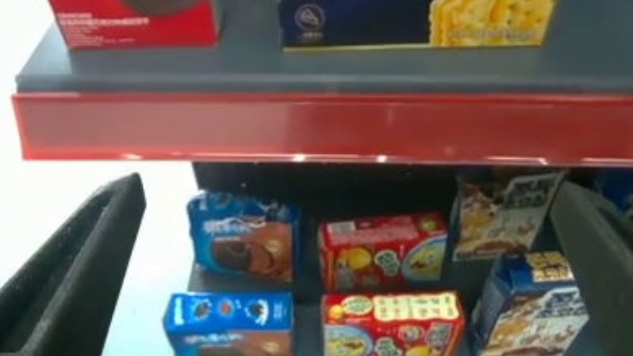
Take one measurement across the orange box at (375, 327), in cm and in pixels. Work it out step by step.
Physical size ~ 14.6 cm
Opposite edges: (324, 329), (463, 325)
Apparent size = sqrt((463 - 324)**2 + (329 - 325)**2) = 139 px
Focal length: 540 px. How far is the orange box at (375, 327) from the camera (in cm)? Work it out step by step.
Depth = focal length * physical size / apparent size = 540 * 14.6 / 139 = 56.7 cm
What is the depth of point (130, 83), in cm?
31.7
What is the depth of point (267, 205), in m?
0.631
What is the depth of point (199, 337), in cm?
57.4
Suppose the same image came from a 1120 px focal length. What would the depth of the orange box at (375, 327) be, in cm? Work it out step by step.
Depth = focal length * physical size / apparent size = 1120 * 14.6 / 139 = 117.6 cm
